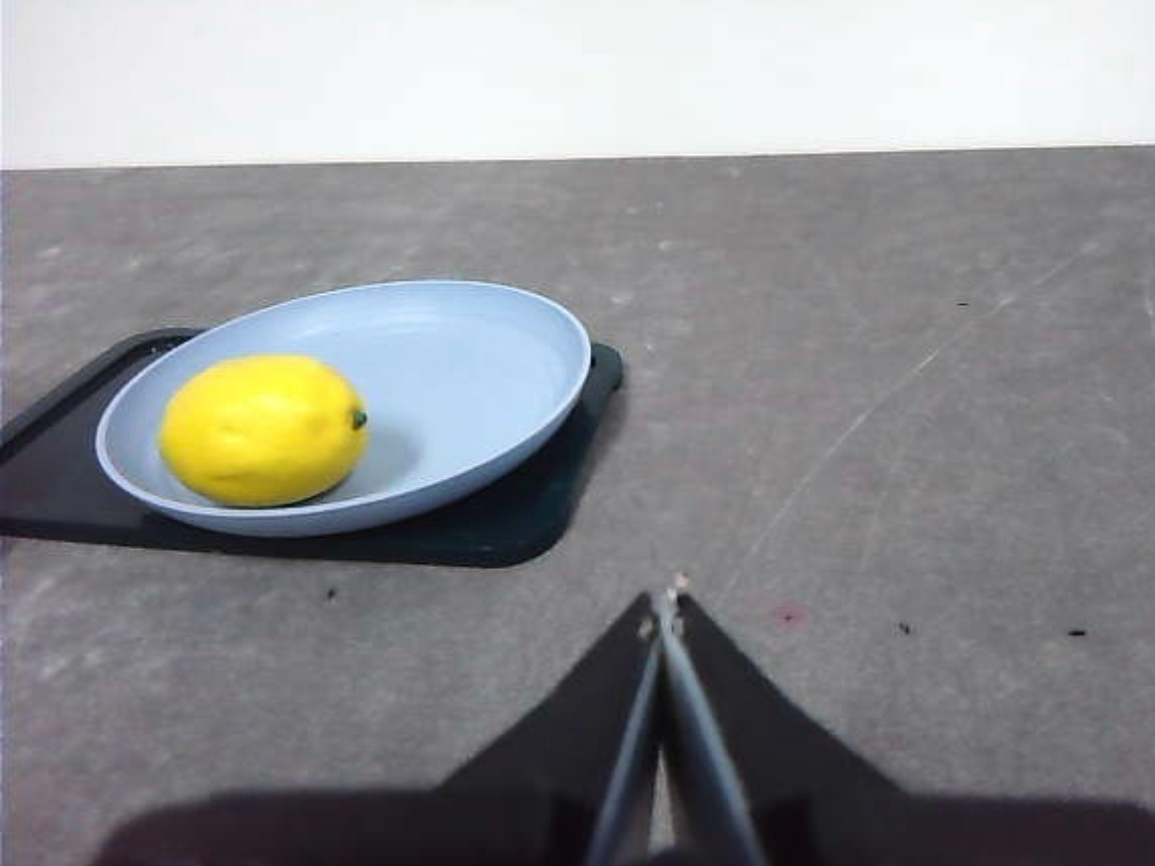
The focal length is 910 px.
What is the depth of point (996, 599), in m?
0.303
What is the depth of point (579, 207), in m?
0.656
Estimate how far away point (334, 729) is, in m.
0.274
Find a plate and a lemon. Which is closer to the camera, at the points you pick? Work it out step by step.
Plate: at (470, 371), depth ≈ 42.6 cm
Lemon: at (263, 431), depth ≈ 32.1 cm
Comparison: 32.1 < 42.6
Answer: lemon
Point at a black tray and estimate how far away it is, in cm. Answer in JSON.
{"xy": [55, 492], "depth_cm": 37.6}
